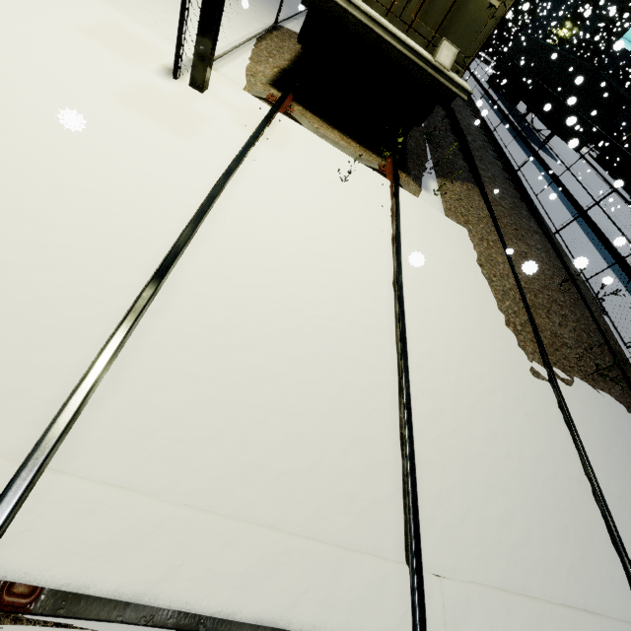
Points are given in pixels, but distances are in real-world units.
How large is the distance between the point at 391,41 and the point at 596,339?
5766mm

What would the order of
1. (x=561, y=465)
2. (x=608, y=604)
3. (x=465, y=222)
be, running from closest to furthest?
(x=608, y=604)
(x=561, y=465)
(x=465, y=222)

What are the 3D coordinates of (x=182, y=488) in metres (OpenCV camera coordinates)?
(-0.69, 0.90, 1.64)

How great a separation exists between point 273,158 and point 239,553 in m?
3.86

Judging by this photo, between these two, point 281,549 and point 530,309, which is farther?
point 530,309

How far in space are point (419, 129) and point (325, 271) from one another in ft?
23.9

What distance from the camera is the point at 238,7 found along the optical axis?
23.2ft

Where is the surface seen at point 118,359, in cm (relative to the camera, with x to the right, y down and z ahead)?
(-114, 25, 183)

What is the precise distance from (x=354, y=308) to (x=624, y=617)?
325cm

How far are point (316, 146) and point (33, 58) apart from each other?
3135 millimetres

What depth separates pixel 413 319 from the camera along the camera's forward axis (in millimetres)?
3367

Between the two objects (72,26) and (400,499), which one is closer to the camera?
(400,499)

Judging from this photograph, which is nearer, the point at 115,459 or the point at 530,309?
the point at 115,459

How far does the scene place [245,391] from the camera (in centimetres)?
207

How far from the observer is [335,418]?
89.7 inches

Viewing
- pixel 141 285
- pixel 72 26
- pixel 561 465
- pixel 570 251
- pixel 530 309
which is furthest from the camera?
pixel 570 251

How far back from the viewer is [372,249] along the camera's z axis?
12.3 feet

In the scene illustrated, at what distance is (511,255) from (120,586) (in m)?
6.57

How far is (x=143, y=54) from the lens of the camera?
3.80 metres

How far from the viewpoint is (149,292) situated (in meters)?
2.04

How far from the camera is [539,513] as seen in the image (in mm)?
2678

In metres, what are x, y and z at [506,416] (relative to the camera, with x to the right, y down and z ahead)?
(1.93, 1.02, 3.20)

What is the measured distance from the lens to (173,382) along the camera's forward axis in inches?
74.7
